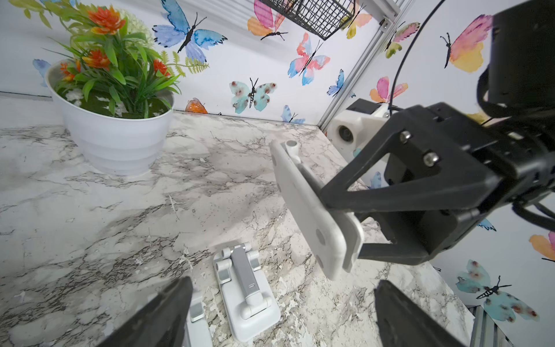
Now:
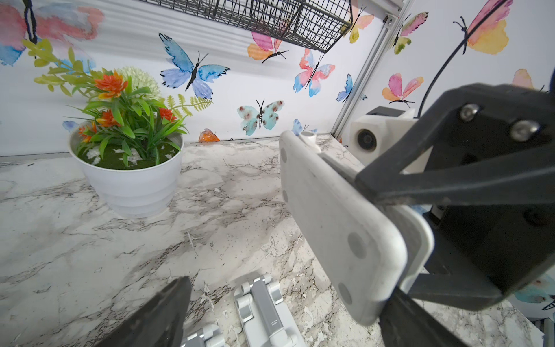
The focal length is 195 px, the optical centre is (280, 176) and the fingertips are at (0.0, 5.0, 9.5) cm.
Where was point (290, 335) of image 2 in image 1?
[265, 298]
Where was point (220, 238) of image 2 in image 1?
[203, 206]
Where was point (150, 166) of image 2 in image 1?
[138, 118]
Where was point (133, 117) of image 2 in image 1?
[124, 63]
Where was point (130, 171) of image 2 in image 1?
[116, 119]
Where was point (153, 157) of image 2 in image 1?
[141, 112]
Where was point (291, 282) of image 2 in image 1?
[269, 254]
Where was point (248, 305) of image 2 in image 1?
[226, 269]
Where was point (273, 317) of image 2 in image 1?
[250, 280]
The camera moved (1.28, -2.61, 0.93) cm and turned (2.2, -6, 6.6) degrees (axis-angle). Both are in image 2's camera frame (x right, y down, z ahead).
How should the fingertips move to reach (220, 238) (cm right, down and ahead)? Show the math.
Match in image 1: (203, 206)
Lens distortion: small, but non-square pixels can throw off triangulation
Depth by eye ≈ 33.5 cm
Right of the camera ≈ -10.3 cm
Down from the camera ≈ 10.0 cm
Offset = (right, down, depth) − fingertips = (-10.3, 10.0, 33.5) − (0.0, 5.0, 9.5) = (-10.3, 5.0, 24.0) cm
If I closed now, would that point be between the fingertips? no
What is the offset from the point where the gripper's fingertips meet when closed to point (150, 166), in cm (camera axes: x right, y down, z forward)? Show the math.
Match in image 1: (138, 118)
Lens distortion: small, but non-square pixels can throw off triangulation
Depth by eye ≈ 26.7 cm
Right of the camera = (x − centre x) × depth ÷ focal length = (150 − 280) × 26.7 ÷ 195 = -17.8 cm
Down from the camera = (y − centre y) × depth ÷ focal length = (166 − 176) × 26.7 ÷ 195 = -1.4 cm
Offset = (right, down, depth) − fingertips = (-17.8, -1.4, 26.7) − (0.0, 5.0, 9.5) = (-17.8, -6.4, 17.2) cm
If I closed now, would that point be between the fingertips? no
